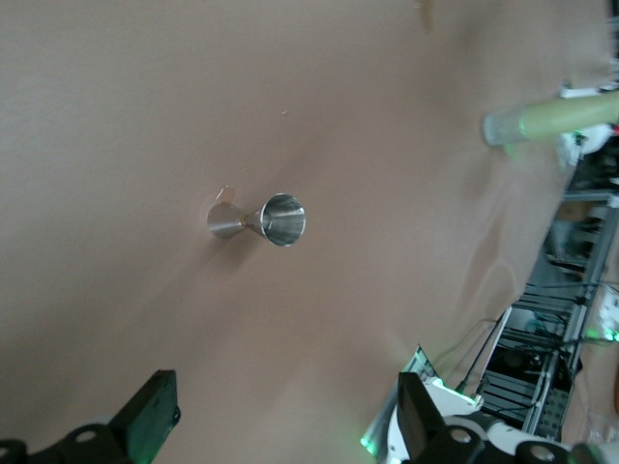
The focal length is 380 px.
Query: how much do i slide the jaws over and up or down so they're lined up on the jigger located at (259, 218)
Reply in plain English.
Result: About 4.1 centimetres left and 6.1 centimetres up.
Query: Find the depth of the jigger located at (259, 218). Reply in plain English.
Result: Around 35.9 centimetres.
